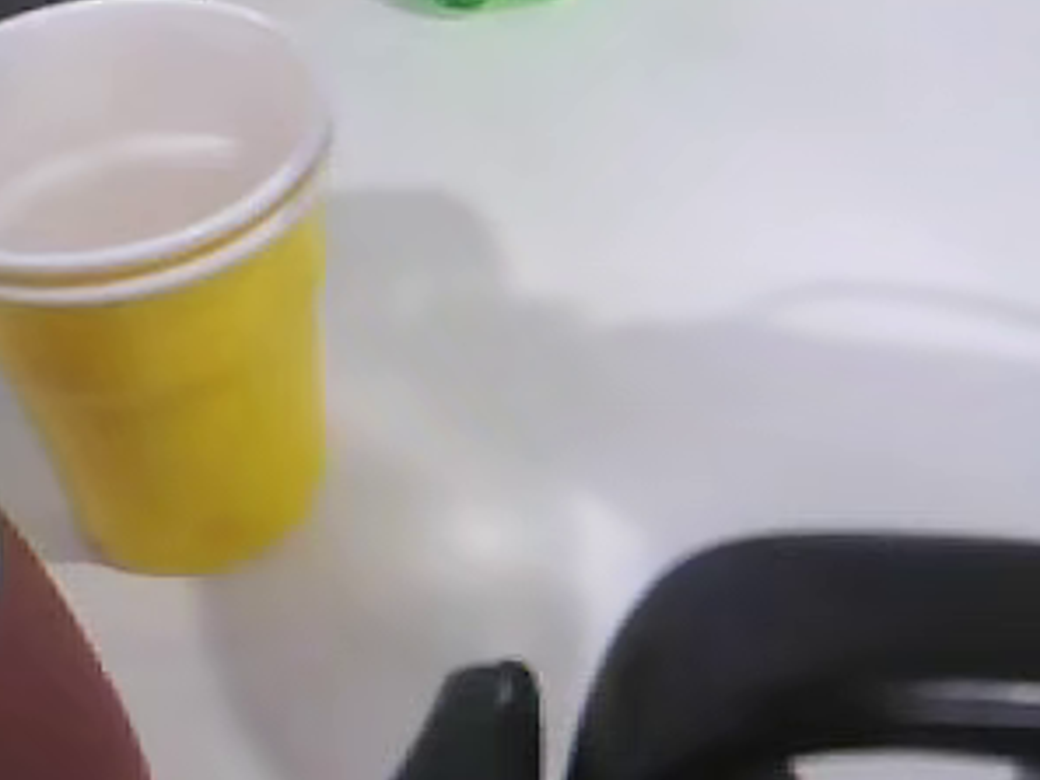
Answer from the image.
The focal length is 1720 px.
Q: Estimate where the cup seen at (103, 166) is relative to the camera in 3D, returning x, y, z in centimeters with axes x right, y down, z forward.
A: [-7.9, -3.0, 30.7]
